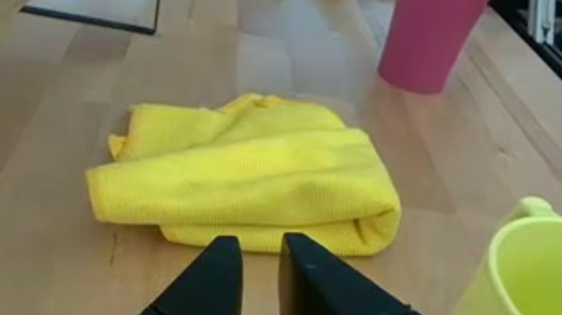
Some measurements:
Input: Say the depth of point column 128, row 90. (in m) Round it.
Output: 0.43 m.
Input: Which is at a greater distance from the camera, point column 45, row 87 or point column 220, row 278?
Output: Point column 45, row 87.
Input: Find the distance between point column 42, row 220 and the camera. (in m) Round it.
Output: 0.31 m.
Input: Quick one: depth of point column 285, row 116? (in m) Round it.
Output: 0.41 m.
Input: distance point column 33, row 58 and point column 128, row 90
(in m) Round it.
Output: 0.09 m.
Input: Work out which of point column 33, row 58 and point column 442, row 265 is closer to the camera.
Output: Point column 442, row 265.
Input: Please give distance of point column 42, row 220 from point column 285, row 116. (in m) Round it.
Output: 0.18 m.
